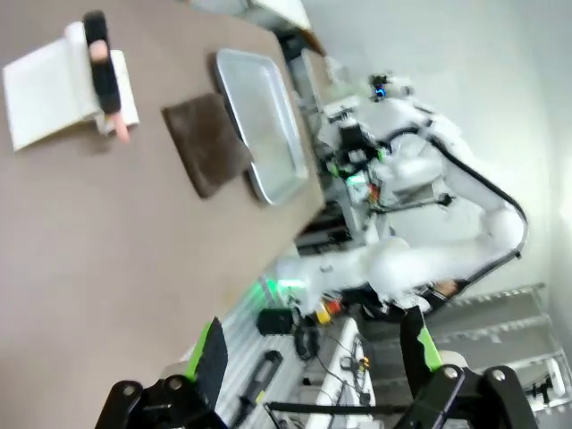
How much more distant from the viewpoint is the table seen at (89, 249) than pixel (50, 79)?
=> 0.075 m
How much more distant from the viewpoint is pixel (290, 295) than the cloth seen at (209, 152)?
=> 0.410 m
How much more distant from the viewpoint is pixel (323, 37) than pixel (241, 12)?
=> 2.105 m
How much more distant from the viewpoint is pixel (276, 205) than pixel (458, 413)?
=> 0.680 m
